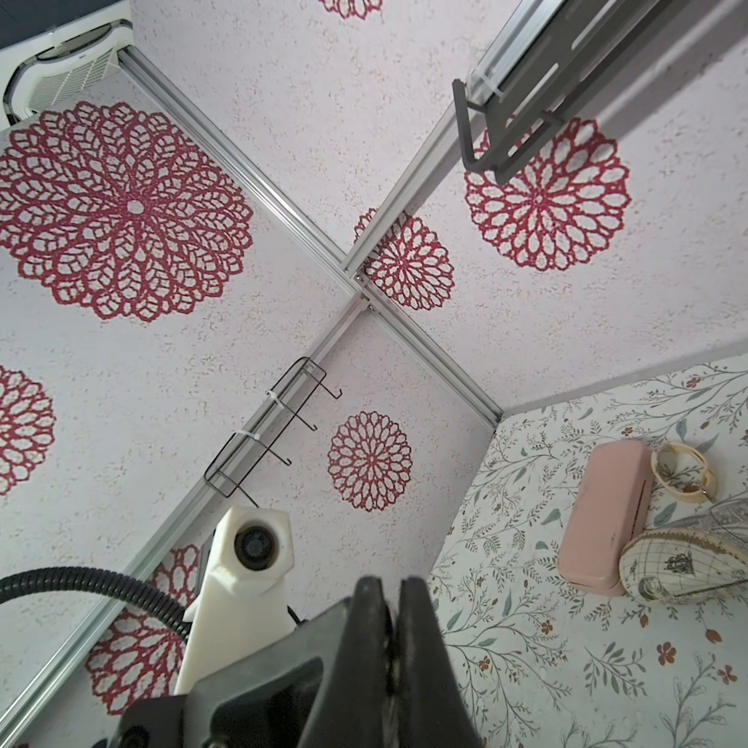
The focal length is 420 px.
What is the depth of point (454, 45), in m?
0.476
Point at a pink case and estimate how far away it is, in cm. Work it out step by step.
Pixel: (606, 520)
Edge pixels: (586, 591), (630, 440)
Apparent size = √((630 - 586)² + (591 - 440)²) = 157 px
True size ≈ 16.7 cm
Depth = focal length × true size / apparent size = 420 × 16.7 / 157 = 44.7 cm
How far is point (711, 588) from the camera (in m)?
0.333
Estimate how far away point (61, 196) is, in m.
0.657
